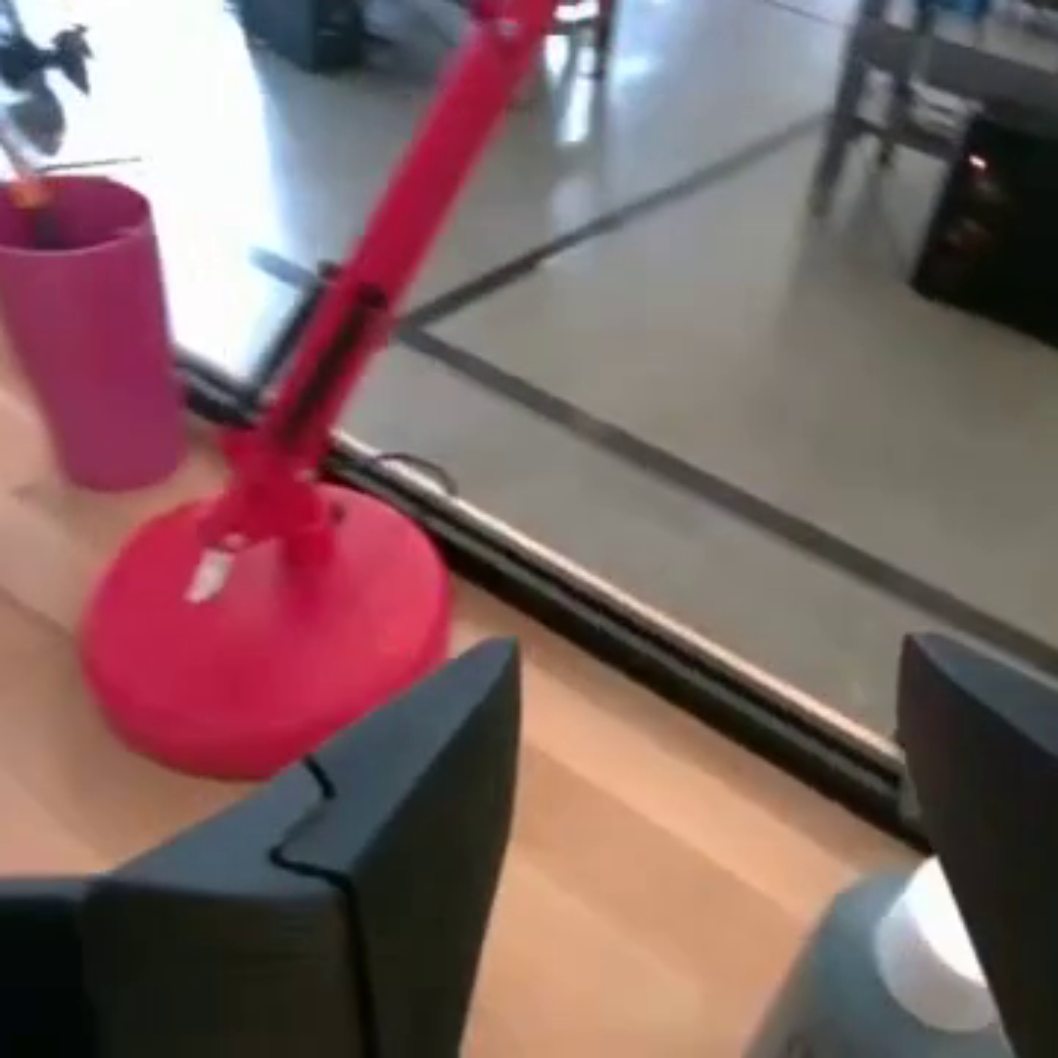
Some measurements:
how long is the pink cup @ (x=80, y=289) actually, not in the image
around 14.1 cm
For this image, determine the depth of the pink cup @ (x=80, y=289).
About 38.6 cm from the camera.
